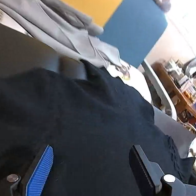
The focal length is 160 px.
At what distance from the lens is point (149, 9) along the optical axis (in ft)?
2.659

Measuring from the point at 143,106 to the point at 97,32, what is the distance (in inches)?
20.96

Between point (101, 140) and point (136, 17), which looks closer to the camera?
point (101, 140)

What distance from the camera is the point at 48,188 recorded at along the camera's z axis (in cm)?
11.8

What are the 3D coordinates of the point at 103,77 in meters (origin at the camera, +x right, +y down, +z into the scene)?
(0.012, -0.042, 0.322)

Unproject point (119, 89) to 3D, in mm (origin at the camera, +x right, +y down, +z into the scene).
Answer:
(49, -19, 353)

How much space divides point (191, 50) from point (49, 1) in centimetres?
143.1

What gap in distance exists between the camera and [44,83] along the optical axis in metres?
0.204

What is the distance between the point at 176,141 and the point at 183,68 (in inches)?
49.00

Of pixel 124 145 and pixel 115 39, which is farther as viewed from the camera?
pixel 115 39

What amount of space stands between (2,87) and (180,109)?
1.224 meters

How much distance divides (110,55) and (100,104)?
1.610 ft

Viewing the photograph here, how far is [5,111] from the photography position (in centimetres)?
13.8

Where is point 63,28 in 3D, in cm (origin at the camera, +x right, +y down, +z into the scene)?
(-14.4, -29.5, 60.7)

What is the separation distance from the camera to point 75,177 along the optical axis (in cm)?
14.4

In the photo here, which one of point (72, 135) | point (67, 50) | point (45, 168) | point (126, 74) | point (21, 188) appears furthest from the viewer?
point (126, 74)

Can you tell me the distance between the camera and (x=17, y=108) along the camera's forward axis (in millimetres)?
146

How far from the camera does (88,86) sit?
0.273m

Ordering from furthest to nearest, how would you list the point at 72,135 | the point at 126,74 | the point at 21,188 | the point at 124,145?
the point at 126,74
the point at 124,145
the point at 72,135
the point at 21,188

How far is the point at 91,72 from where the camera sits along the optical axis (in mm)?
335

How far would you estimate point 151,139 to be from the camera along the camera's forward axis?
31.6cm

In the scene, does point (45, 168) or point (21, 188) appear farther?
point (45, 168)

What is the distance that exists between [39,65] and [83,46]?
410 mm
